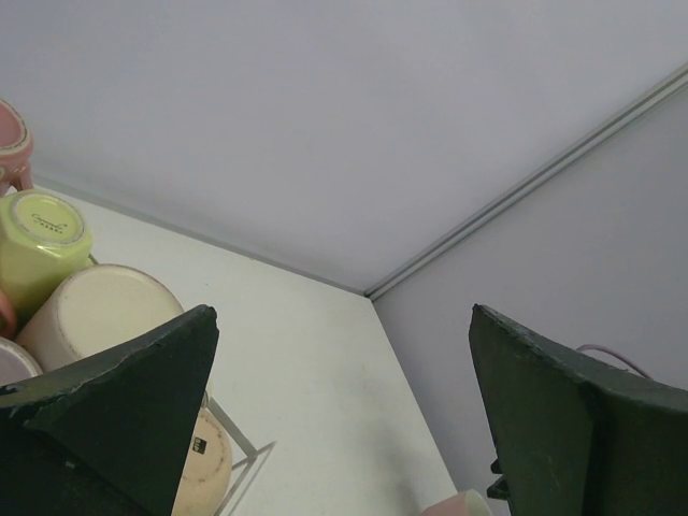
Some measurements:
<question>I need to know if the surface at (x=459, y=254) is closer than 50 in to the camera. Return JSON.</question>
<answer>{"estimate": true}</answer>
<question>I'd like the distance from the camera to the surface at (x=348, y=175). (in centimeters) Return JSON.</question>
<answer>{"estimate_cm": 73.7}</answer>
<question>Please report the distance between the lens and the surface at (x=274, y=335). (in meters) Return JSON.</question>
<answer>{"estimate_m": 0.686}</answer>
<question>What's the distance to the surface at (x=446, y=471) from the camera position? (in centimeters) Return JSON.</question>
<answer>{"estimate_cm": 84.9}</answer>
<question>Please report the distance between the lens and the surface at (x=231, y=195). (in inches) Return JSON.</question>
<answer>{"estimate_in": 26.6}</answer>
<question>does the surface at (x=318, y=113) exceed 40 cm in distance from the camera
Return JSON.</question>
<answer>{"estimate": true}</answer>
